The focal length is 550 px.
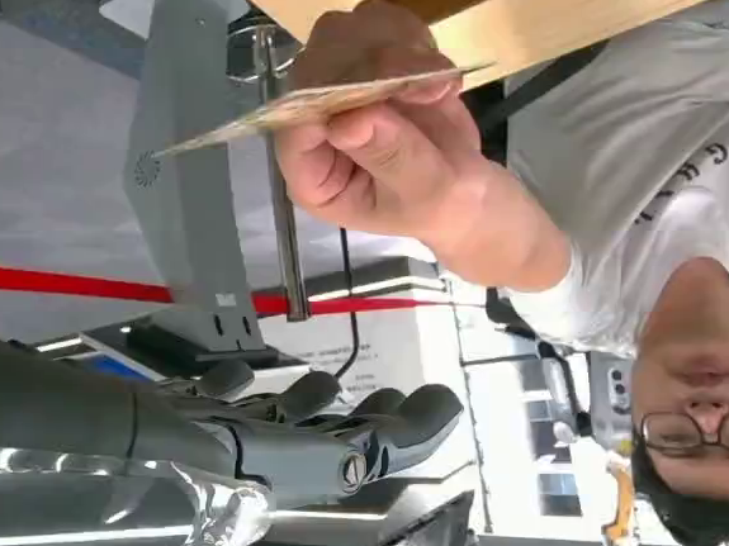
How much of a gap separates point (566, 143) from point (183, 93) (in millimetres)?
991

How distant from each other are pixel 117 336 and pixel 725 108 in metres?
1.238

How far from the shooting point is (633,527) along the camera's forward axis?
177.3 centimetres

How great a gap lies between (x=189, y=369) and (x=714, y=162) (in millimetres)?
1005

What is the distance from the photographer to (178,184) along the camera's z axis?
133.4 centimetres

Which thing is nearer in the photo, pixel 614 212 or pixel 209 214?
pixel 614 212

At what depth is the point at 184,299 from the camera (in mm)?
1292

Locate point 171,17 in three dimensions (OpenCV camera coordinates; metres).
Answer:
(-0.536, -0.714, 1.468)

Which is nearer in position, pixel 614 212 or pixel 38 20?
pixel 614 212

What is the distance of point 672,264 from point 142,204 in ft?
3.894

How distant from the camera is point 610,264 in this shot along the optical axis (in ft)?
2.670

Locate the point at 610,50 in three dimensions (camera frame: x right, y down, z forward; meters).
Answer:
(0.386, -0.355, 0.920)

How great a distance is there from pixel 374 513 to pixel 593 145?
583.0 cm

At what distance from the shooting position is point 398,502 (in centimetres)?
583.7

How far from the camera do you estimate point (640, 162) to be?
33.57 inches

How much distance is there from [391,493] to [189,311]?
204.99 inches

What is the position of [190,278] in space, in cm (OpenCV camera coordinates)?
(-42.0, 1.2, 128.4)

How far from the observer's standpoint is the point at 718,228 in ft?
2.636

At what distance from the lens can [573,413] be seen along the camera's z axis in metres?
2.111

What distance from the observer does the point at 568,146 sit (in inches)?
36.73
